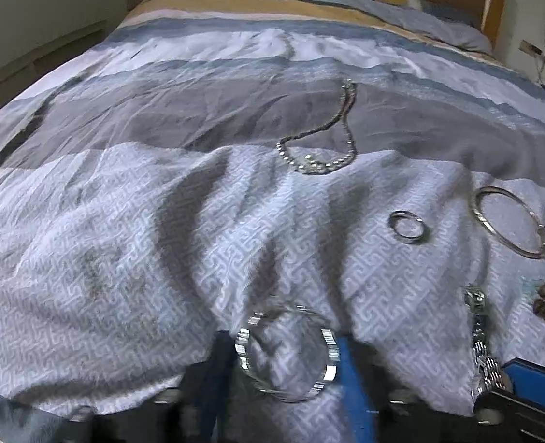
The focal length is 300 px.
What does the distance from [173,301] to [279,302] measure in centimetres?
4.3

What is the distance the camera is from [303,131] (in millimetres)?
216

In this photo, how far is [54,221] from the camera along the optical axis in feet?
0.484

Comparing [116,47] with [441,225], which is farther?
[116,47]

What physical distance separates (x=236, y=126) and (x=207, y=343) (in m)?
0.167

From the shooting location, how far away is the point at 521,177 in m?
0.200

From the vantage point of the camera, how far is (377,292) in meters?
0.117

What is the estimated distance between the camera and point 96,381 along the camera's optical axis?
0.281 ft

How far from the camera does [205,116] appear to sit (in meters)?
0.232

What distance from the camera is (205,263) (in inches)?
4.92

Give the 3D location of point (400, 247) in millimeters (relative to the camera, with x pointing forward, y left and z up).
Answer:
(135, -62, -11)

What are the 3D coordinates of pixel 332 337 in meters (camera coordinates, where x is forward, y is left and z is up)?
(0.103, -0.022, -0.043)

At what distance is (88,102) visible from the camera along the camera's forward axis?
0.291m

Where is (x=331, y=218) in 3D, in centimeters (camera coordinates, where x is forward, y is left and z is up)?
(14.6, -2.9, 0.2)

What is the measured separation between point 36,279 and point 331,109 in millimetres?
251

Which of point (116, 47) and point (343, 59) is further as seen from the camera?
point (116, 47)

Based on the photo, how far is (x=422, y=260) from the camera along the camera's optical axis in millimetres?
130

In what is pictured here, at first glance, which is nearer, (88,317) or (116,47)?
(88,317)

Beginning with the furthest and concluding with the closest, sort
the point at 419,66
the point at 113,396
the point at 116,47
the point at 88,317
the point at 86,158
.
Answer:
the point at 116,47, the point at 419,66, the point at 86,158, the point at 88,317, the point at 113,396

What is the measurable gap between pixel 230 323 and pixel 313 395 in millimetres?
40

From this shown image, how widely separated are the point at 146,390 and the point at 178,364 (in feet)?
0.051

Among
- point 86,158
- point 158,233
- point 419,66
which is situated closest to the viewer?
point 158,233

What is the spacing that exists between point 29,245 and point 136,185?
0.078 metres
